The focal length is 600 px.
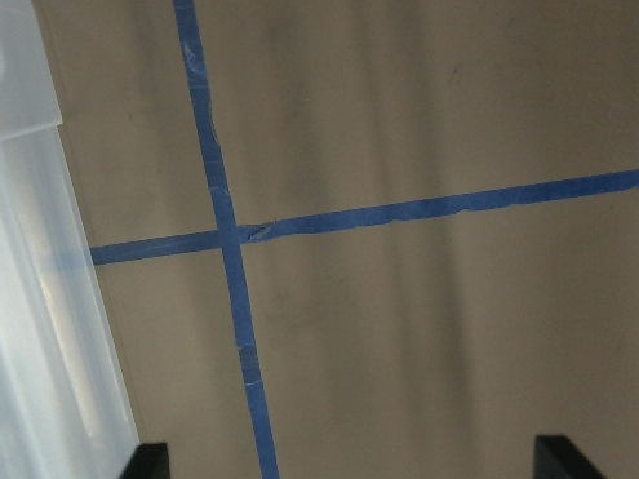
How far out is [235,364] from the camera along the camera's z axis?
0.329 meters

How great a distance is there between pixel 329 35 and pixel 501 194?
0.383ft

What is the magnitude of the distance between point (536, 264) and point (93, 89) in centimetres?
24.1

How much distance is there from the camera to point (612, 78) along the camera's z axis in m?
0.294

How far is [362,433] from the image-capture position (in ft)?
1.122

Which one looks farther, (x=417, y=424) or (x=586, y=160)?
(x=417, y=424)

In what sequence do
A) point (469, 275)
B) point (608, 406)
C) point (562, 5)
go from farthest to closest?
point (608, 406), point (469, 275), point (562, 5)

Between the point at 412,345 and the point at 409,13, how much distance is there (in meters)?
0.170

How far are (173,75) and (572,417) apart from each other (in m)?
0.284

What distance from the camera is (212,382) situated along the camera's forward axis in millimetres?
331

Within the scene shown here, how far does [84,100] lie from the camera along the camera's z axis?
28.9 centimetres

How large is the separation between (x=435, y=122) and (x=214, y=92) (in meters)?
0.109

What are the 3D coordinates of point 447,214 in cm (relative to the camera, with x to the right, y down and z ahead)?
(6.5, -1.3, 31.0)

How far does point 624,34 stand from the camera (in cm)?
28.9

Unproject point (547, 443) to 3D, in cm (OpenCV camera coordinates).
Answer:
(5.2, 4.7, 14.0)

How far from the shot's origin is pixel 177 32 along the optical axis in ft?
0.928

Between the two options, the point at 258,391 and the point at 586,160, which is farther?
the point at 258,391

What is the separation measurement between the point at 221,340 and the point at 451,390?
0.130 m

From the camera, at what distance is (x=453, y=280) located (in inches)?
12.57

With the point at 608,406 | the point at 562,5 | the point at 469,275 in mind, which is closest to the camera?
the point at 562,5

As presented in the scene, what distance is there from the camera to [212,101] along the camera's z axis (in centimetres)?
29.2

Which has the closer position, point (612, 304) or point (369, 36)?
point (369, 36)

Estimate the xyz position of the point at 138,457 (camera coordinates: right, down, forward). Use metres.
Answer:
(-0.041, 0.049, 0.135)
